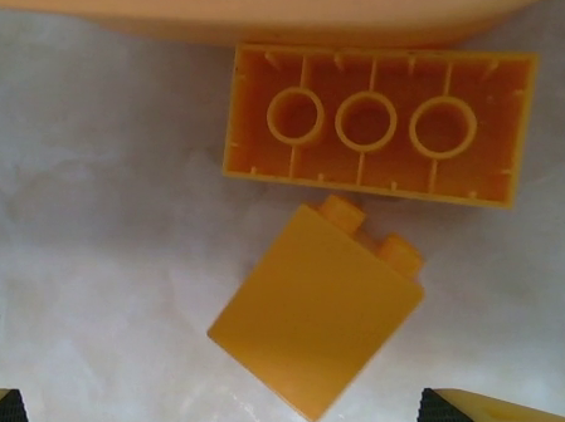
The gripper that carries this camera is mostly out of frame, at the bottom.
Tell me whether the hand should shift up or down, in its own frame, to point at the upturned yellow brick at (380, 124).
up
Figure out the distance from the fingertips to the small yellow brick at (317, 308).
around 3.0 centimeters
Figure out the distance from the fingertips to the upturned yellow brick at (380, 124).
around 7.3 centimeters
